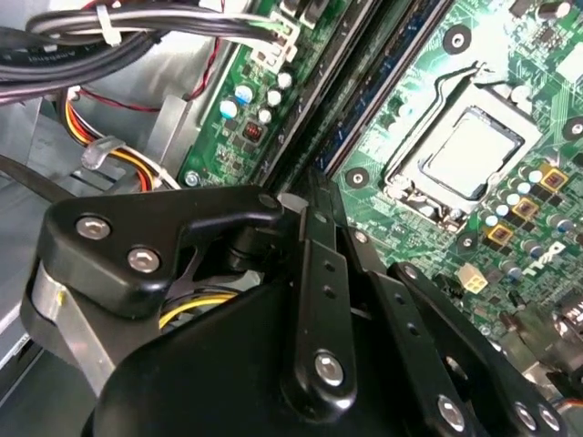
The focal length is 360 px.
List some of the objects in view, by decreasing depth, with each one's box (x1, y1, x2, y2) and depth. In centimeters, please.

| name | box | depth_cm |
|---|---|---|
| white plastic connector | [457, 263, 488, 294] | 20.3 |
| green motherboard | [322, 0, 583, 338] | 17.6 |
| green motherboard | [180, 0, 351, 185] | 16.2 |
| white plastic connector | [250, 11, 301, 74] | 13.7 |
| black cable bundle | [0, 2, 273, 105] | 10.9 |
| white cable tie | [96, 5, 122, 46] | 10.6 |

